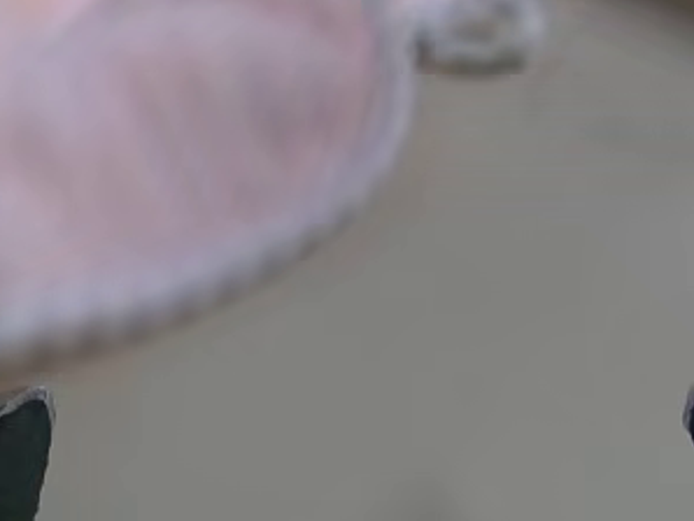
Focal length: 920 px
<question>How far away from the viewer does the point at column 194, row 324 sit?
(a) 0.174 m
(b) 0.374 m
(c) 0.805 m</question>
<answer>(a) 0.174 m</answer>
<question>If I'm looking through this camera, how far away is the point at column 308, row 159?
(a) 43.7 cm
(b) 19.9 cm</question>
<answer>(b) 19.9 cm</answer>
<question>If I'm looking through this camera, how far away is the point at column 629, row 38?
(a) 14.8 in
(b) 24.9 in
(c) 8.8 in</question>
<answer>(c) 8.8 in</answer>
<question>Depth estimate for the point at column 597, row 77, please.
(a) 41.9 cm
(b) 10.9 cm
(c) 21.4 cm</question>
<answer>(c) 21.4 cm</answer>
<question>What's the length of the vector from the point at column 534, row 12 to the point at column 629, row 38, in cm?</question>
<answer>2.3 cm</answer>
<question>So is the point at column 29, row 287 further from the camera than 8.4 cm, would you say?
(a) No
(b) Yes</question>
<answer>(b) Yes</answer>
